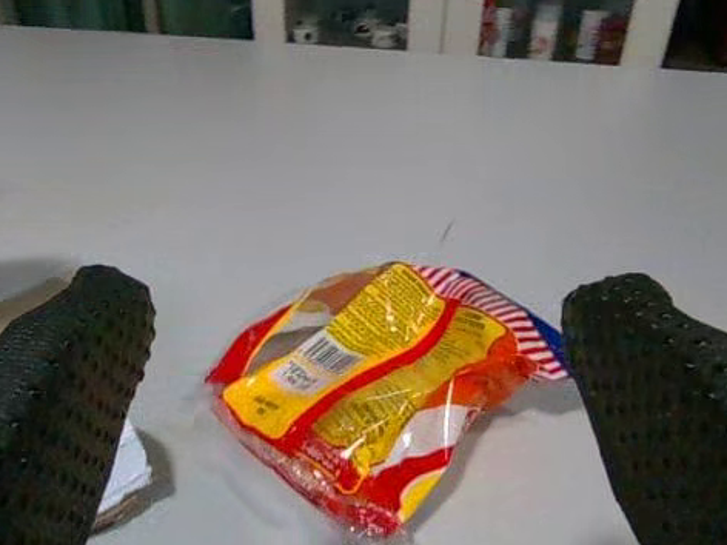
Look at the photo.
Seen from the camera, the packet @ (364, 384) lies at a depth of 0.217 m.
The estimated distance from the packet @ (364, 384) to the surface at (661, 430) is 0.144 m.
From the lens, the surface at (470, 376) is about 0.214 m away.
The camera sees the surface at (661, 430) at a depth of 0.080 m.
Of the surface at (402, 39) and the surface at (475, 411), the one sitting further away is the surface at (402, 39).
